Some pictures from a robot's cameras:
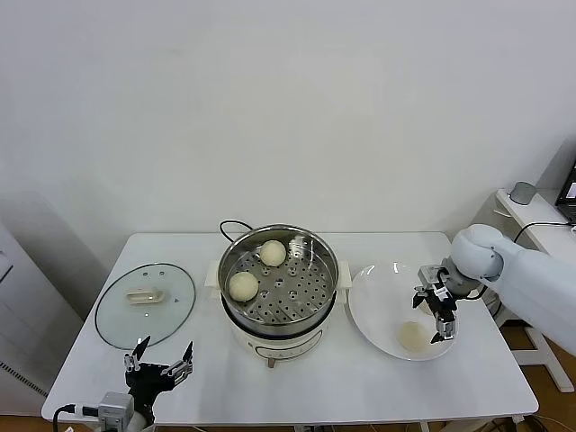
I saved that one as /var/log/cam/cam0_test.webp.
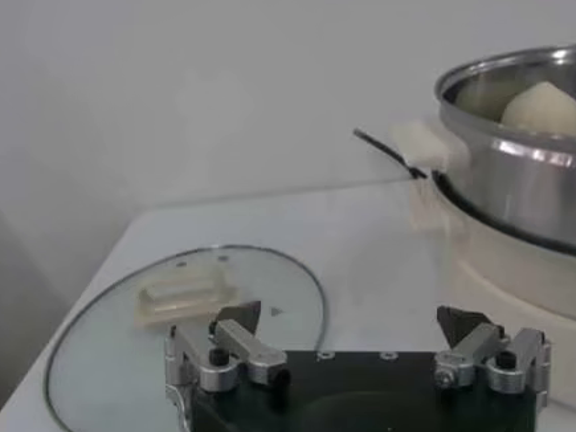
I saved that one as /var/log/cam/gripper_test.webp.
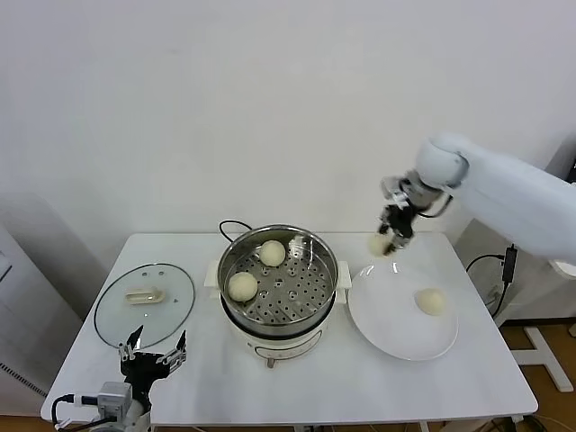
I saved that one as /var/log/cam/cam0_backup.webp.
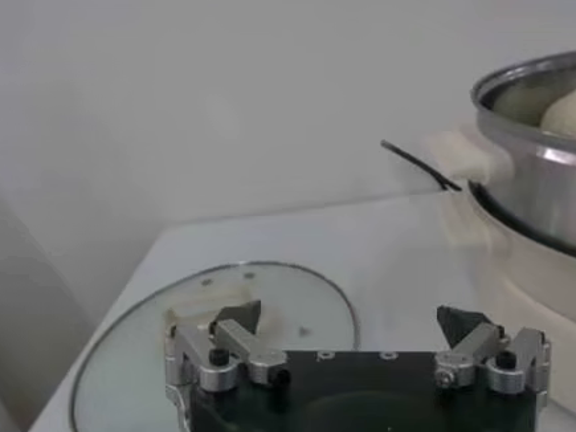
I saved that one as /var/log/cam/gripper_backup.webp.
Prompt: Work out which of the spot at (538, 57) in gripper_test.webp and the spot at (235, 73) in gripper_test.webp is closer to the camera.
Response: The spot at (538, 57) in gripper_test.webp.

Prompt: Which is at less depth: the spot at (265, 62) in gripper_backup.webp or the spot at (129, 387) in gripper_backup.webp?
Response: The spot at (129, 387) in gripper_backup.webp.

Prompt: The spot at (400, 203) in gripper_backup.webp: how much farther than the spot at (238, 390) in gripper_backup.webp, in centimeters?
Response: 46.4cm.

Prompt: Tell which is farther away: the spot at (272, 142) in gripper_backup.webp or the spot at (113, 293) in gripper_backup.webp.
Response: The spot at (113, 293) in gripper_backup.webp.

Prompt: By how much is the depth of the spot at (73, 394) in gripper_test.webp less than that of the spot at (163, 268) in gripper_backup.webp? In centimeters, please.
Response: 17.8cm.

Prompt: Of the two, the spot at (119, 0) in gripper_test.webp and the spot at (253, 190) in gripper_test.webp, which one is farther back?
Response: The spot at (253, 190) in gripper_test.webp.

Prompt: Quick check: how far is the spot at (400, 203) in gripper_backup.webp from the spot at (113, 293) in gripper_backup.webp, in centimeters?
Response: 49.4cm.

